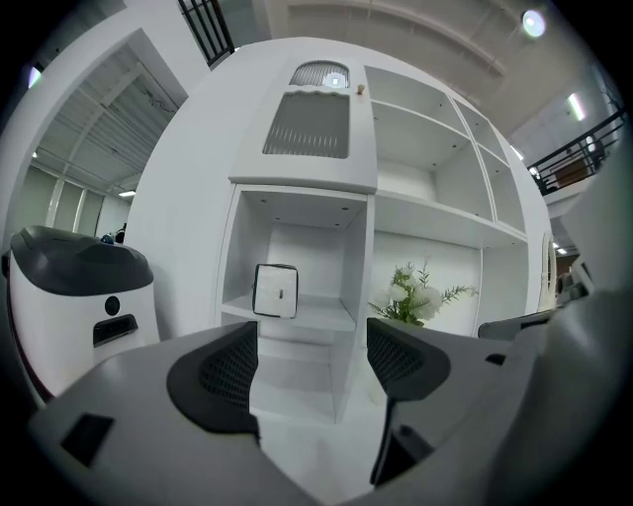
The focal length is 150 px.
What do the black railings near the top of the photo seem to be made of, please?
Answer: Painted metal
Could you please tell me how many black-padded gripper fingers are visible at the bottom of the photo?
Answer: There are two black-padded gripper fingers.
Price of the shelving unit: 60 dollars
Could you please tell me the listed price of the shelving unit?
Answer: The listed price of the shelving unit is 60 dollars.
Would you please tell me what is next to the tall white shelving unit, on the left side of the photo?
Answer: A white machine-like object with a dark rounded top is next to the shelving unit.
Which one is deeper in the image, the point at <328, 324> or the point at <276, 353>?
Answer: The point at <276, 353> is deeper.
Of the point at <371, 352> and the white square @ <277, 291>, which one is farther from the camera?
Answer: The white square @ <277, 291> is the more distant one.
